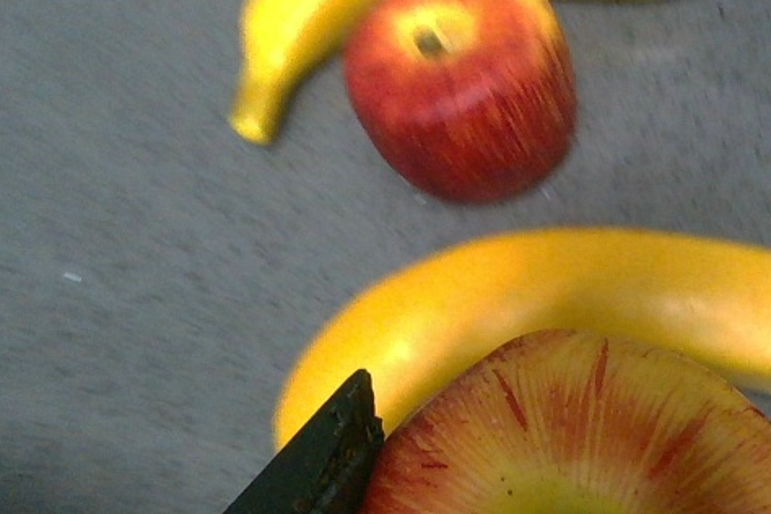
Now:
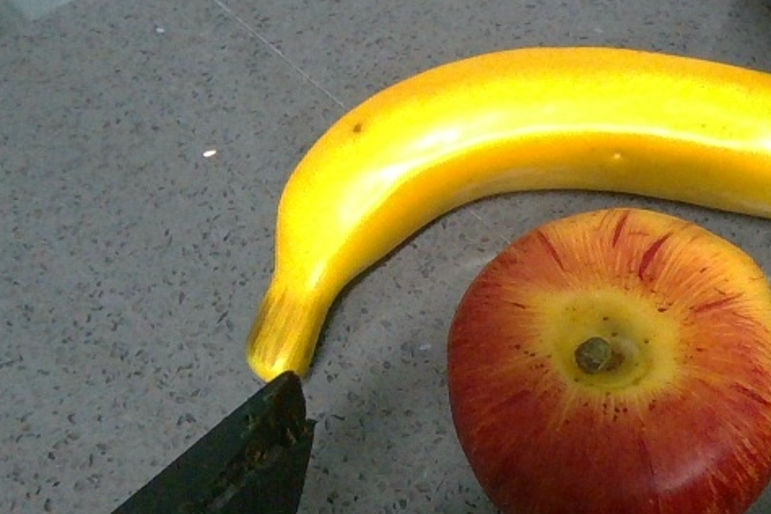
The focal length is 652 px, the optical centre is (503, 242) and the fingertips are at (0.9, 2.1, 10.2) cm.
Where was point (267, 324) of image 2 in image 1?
[243, 100]
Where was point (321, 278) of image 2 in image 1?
[277, 65]
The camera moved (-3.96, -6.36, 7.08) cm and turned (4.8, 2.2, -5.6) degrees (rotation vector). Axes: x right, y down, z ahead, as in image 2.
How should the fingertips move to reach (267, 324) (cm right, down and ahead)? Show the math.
Same point in image 1: (243, 100)
Lens distortion: small
Without the rotation = (243, 100) rotated by (-4.8, -2.2, 5.6) degrees = (231, 129)
Shift in y = 129 - 324 = -195 px
Pixels from centre = 129 - 242 = -113 px
Depth = (focal length * move down - pixels from centre * move ahead) / shift = (652 * (-6.36) - (-113) * 7.08) / (-195) = (-4146.72 - (-800.04)) / (-195) = -3346.68 / (-195) = 17.2 cm
Right of the camera = (x - centre x) * depth / focal length = (267 - 503) * 17.2 / 652 = -6.2 cm
Down from the camera = (y - centre y) * depth / focal length = (324 - 242) * 17.2 / 652 = 2.2 cm
Offset = (right, down, depth) - fingertips = (-6.2, 2.2, 17.2) - (0.9, 2.1, 10.2) = (-7.1, 0.1, 7.0) cm
Between the fingers? no
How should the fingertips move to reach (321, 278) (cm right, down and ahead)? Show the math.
Same point in image 1: (277, 65)
Lens distortion: small
Without the rotation = (277, 65) rotated by (-4.8, -2.2, 5.6) degrees = (269, 98)
Shift in y = 98 - 278 = -180 px
Pixels from centre = 98 - 242 = -144 px
Depth = (focal length * move down - pixels from centre * move ahead) / shift = (652 * (-6.36) - (-144) * 7.08) / (-180) = (-4146.72 - (-1019.52)) / (-180) = -3127.2 / (-180) = 17.4 cm
Right of the camera = (x - centre x) * depth / focal length = (321 - 503) * 17.4 / 652 = -4.9 cm
Down from the camera = (y - centre y) * depth / focal length = (278 - 242) * 17.4 / 652 = 1.0 cm
Offset = (right, down, depth) - fingertips = (-4.9, 1.0, 17.4) - (0.9, 2.1, 10.2) = (-5.8, -1.1, 7.2) cm
Between the fingers? no
